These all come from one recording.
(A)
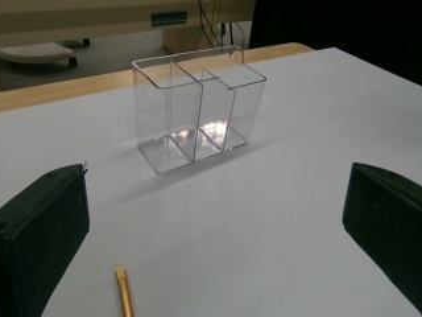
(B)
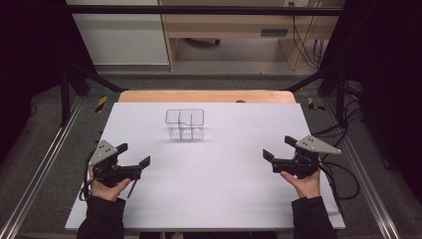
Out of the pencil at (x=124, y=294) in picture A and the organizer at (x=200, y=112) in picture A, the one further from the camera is the organizer.
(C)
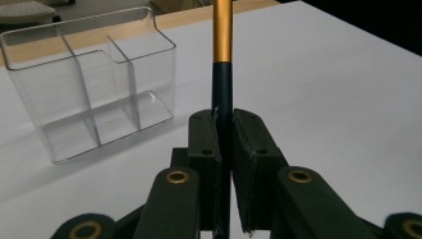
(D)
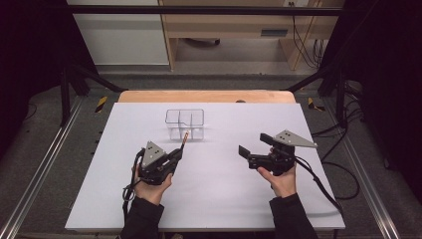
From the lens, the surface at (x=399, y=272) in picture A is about 7.9 cm away.
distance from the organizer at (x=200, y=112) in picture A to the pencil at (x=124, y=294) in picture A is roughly 16.8 cm
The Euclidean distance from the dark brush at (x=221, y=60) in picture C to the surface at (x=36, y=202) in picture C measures 20.6 cm.
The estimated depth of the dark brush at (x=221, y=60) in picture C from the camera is 9.1 cm.
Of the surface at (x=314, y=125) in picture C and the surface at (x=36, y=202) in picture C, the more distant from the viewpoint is the surface at (x=314, y=125) in picture C.
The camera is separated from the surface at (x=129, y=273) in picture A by 21.4 cm.
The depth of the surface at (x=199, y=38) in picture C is 43.8 cm.
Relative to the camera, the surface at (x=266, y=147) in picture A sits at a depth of 35.9 cm.
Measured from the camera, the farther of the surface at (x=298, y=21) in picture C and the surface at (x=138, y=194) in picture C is the surface at (x=298, y=21) in picture C.
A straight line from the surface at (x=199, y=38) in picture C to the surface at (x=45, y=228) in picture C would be 33.3 cm long.
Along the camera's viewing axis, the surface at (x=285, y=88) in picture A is 48.6 cm out.
